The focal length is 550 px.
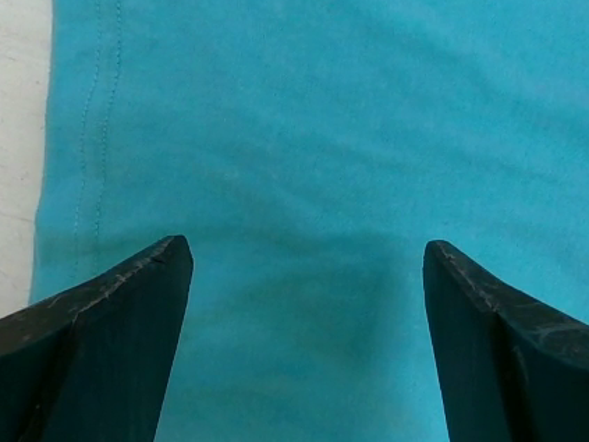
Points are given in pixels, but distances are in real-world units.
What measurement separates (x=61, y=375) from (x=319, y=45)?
0.124 meters

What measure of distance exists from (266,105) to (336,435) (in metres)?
0.110

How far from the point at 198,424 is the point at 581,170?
0.493 feet

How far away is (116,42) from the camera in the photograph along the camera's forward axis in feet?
0.560

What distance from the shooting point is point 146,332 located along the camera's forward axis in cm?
12.2

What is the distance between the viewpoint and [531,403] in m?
0.072

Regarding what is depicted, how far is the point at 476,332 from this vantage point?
9.7 cm

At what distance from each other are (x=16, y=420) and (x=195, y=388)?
11.2 centimetres

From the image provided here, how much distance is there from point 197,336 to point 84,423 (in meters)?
0.087

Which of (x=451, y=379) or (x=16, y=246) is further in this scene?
(x=16, y=246)

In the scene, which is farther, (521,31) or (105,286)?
(521,31)

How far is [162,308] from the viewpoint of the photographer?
132 mm

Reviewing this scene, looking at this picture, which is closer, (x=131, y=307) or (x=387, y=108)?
(x=131, y=307)

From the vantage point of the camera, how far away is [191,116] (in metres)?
0.173

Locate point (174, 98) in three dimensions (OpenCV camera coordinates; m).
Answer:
(-0.037, -0.039, 0.172)

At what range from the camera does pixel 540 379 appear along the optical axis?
0.069m

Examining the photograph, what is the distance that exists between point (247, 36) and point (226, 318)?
90 millimetres

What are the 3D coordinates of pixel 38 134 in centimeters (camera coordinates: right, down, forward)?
(-8.0, -2.7, 17.3)

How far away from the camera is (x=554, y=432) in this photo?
0.065m

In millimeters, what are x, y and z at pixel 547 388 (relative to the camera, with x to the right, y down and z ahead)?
(31, 21, 67)

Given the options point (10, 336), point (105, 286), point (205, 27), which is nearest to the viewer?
point (10, 336)

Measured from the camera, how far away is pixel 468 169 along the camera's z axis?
175mm

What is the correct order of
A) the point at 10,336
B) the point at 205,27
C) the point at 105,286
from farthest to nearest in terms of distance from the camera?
the point at 205,27
the point at 105,286
the point at 10,336
